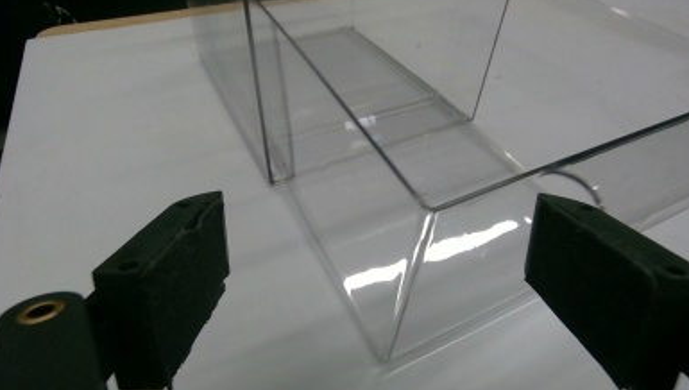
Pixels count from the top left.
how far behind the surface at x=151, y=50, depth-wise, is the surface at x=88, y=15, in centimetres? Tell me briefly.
The surface at x=88, y=15 sits 101.4cm further back.
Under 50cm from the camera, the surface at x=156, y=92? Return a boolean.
True
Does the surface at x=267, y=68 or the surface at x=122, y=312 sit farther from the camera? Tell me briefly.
The surface at x=267, y=68 is further.
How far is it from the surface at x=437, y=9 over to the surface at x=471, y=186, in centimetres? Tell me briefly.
~11.7cm
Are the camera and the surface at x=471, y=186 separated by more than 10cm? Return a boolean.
True
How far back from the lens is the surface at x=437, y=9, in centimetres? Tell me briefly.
Roughly 24.9cm from the viewpoint.
